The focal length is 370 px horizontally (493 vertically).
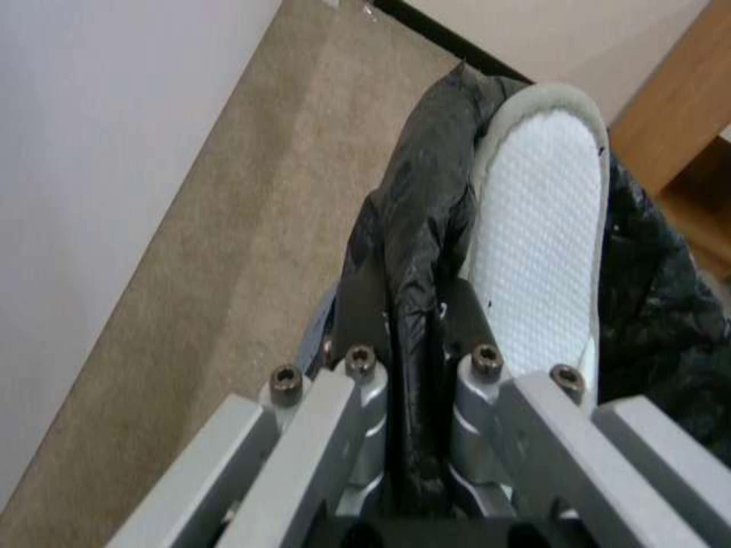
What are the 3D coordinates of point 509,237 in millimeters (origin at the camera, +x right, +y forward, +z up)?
(59, 152, 10)

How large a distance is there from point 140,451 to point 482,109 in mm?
517

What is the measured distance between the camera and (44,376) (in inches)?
16.06

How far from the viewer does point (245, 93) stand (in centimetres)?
82.1

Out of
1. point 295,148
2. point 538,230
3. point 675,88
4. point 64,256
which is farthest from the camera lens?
point 675,88

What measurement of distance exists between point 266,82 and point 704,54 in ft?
3.867

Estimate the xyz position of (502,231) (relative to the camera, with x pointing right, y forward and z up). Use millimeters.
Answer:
(55, 150, 11)

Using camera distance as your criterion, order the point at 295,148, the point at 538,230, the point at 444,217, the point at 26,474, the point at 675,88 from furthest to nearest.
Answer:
the point at 675,88 > the point at 295,148 > the point at 26,474 > the point at 538,230 > the point at 444,217

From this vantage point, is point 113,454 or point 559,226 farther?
point 113,454

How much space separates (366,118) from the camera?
36.79 inches

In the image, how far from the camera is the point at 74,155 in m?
0.352

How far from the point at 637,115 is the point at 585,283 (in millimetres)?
1328

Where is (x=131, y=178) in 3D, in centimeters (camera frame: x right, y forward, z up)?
(-29.7, 47.2, 8.7)

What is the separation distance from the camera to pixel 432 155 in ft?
0.412

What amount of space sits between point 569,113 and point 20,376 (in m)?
0.495

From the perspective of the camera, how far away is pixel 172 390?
514 mm

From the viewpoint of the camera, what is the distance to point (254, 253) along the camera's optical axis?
65.6 cm

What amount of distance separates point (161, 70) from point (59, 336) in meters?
0.266

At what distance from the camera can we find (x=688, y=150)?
0.992 metres

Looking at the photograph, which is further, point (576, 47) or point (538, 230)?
point (576, 47)

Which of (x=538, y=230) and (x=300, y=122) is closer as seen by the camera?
(x=538, y=230)

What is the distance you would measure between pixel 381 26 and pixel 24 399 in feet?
3.629

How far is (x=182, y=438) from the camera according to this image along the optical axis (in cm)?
49.3
